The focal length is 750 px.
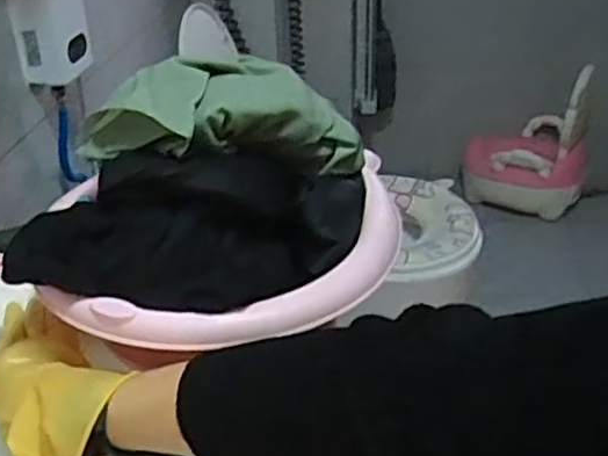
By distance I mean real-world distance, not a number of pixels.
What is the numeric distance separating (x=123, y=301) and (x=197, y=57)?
105.5cm

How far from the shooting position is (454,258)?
1439mm

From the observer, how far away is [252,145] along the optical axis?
580 mm

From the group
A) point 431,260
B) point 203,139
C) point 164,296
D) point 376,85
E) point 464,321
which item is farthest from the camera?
point 376,85

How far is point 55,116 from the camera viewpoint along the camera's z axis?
1.17 meters

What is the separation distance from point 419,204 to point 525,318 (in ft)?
4.18

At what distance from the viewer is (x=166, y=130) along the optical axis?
1.736 ft

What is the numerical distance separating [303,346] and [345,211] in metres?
0.17

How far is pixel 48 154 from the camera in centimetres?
117.9

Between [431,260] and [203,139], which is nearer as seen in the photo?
[203,139]

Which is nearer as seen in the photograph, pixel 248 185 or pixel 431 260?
pixel 248 185

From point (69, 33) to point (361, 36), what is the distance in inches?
53.10

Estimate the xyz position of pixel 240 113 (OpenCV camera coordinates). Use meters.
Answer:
(-0.048, -0.086, 0.558)

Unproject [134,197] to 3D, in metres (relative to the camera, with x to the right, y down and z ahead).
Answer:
(-0.123, -0.022, 0.528)

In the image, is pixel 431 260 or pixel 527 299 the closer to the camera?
pixel 431 260

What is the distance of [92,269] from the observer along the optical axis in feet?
1.69

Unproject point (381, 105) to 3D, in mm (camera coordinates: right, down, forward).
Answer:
(234, -387, 2393)

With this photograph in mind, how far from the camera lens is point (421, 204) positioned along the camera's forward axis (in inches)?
65.44

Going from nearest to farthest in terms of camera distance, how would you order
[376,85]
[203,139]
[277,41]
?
1. [203,139]
2. [277,41]
3. [376,85]

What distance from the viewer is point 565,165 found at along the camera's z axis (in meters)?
2.24

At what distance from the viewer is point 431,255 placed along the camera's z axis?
56.36 inches

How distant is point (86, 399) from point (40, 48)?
71.6cm

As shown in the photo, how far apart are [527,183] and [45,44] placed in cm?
159.1
